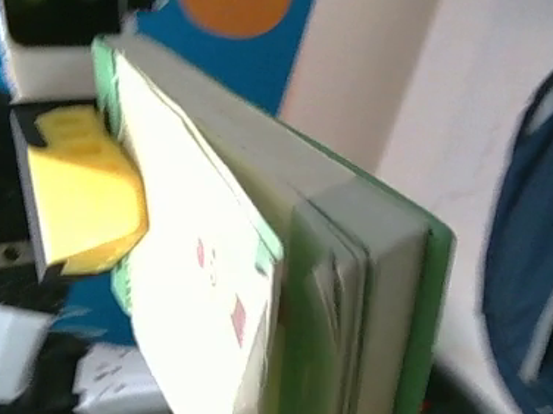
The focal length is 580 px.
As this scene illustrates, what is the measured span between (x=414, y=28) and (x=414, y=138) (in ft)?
0.552

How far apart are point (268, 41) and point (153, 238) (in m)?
0.630

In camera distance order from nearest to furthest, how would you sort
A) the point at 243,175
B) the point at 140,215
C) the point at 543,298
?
the point at 243,175, the point at 140,215, the point at 543,298

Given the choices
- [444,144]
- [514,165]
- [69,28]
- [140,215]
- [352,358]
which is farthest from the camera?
[444,144]

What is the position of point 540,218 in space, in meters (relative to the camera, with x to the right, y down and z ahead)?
(0.156, 0.007, 0.339)

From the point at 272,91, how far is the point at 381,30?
6.53 inches

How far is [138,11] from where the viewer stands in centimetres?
22.5

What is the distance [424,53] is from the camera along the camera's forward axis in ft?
2.353

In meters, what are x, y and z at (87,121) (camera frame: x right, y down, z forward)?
(-0.060, -0.027, 0.187)

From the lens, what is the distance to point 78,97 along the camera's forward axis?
0.727 feet

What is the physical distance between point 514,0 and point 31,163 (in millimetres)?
550

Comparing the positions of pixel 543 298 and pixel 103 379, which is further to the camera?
pixel 103 379

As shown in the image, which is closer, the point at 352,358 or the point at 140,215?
the point at 352,358

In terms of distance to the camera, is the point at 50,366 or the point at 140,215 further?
the point at 50,366

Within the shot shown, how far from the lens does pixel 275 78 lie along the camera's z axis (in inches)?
29.88

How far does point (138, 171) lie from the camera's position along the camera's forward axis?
0.157 meters

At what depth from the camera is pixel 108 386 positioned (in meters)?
0.512

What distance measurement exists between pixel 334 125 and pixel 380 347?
73.8 cm

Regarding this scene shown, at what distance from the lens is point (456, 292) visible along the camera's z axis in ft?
1.791

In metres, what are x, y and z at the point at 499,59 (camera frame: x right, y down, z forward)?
(0.220, -0.145, 0.578)

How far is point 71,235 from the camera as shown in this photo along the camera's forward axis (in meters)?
0.161

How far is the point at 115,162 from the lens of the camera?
160 millimetres

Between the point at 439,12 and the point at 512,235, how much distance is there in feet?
1.404
